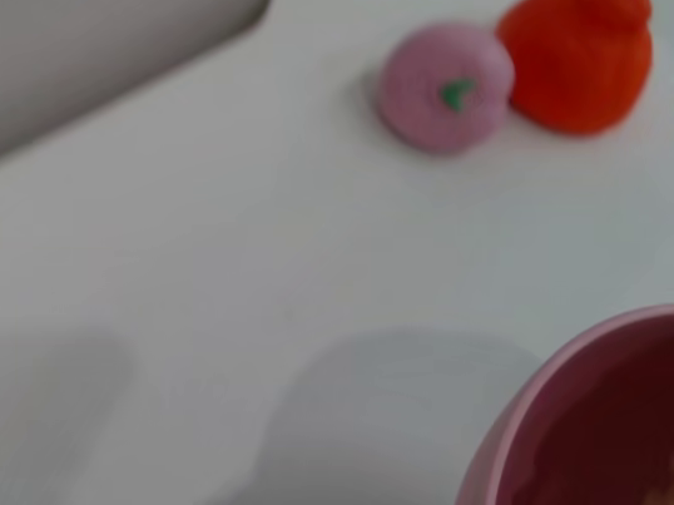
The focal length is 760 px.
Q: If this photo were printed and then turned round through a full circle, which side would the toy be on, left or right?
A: right
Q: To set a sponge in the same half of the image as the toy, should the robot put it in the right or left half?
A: right
